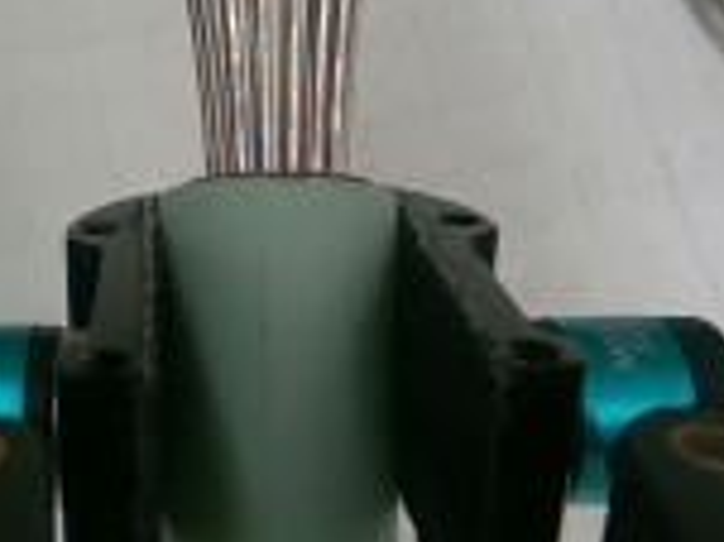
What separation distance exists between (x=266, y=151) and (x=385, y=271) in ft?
0.057

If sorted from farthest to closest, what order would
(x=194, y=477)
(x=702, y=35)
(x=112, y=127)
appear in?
(x=702, y=35) > (x=112, y=127) > (x=194, y=477)

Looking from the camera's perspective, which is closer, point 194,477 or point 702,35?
point 194,477

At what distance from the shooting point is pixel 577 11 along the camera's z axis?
0.315 metres

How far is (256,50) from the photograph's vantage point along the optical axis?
10.2cm

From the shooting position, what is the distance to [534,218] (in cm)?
29.4

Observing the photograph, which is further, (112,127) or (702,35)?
(702,35)

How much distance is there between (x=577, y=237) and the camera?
0.294 meters

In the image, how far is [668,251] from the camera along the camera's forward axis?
11.70 inches

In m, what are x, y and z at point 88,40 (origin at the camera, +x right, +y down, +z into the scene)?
(-0.078, -0.066, 0.289)

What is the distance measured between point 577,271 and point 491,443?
0.220 meters

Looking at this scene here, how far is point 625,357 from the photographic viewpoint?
0.086 meters

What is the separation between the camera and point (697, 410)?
0.277 ft

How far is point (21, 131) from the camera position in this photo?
0.278 metres

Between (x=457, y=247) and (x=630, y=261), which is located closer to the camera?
(x=457, y=247)

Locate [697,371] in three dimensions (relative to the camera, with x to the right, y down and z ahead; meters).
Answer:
(0.025, 0.008, 0.086)

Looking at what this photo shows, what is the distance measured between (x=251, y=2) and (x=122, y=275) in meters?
0.032

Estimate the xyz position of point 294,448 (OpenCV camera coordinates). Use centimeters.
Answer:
(-0.6, 1.5, 8.9)

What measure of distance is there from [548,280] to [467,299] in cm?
20.9

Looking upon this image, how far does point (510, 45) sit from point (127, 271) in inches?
9.37

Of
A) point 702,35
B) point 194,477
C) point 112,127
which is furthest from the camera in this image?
point 702,35

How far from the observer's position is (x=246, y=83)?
0.103 meters
